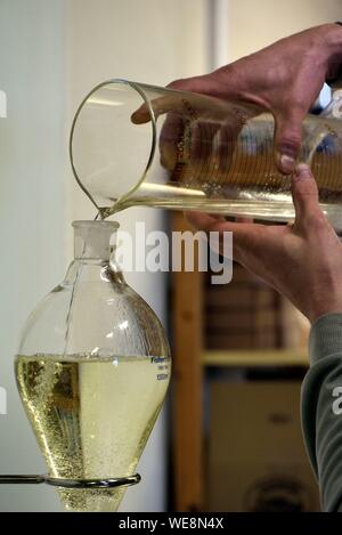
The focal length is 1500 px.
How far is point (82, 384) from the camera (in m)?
1.101
